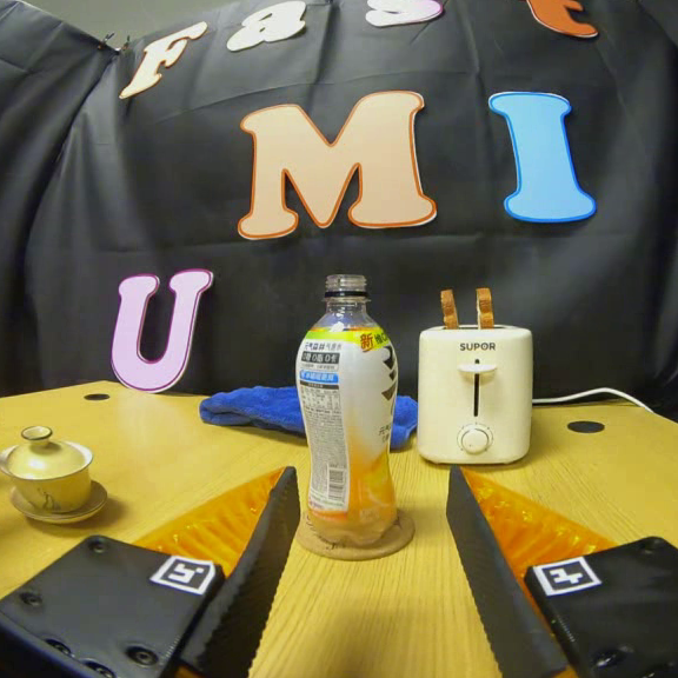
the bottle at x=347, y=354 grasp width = 0.054 m.
